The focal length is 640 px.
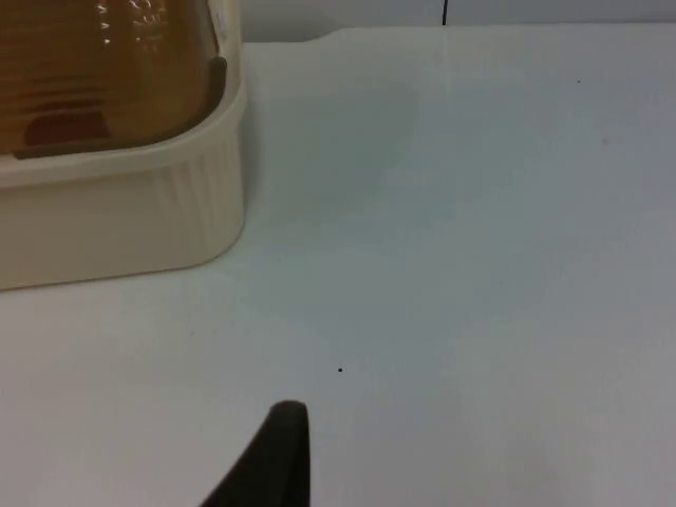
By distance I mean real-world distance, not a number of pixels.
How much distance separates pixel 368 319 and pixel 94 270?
0.208 metres

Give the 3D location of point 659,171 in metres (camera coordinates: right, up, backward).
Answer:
(0.277, 0.086, -0.559)

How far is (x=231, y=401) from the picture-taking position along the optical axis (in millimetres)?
427

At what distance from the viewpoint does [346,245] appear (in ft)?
1.686

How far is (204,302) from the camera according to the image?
481 mm

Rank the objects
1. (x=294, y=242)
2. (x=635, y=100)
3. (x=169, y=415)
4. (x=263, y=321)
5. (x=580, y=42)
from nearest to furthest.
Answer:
(x=169, y=415), (x=263, y=321), (x=294, y=242), (x=635, y=100), (x=580, y=42)

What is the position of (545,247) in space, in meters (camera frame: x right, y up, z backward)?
(0.163, 0.019, -0.506)

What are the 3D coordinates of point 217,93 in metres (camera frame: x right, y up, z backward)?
(-0.079, 0.117, -0.425)

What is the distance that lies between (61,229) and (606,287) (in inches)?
15.38

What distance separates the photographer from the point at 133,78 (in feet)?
1.315

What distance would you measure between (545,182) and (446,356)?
20.2 centimetres

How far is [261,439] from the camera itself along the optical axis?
9.8cm

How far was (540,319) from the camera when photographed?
0.463 metres

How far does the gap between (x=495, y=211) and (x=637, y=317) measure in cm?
13.6

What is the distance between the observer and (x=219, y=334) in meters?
0.462

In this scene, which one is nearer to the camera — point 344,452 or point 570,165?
point 344,452

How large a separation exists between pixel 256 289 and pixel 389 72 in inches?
12.11

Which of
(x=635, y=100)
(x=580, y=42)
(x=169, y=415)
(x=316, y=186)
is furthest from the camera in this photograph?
(x=580, y=42)

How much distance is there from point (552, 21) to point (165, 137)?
0.508 meters

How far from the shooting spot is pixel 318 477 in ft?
1.287

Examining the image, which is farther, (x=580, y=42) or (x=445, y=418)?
(x=580, y=42)

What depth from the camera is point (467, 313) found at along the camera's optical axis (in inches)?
18.41

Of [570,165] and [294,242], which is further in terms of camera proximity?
[570,165]
